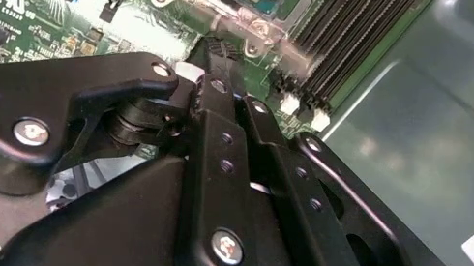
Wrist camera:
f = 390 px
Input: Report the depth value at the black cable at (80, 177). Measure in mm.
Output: about 196 millimetres
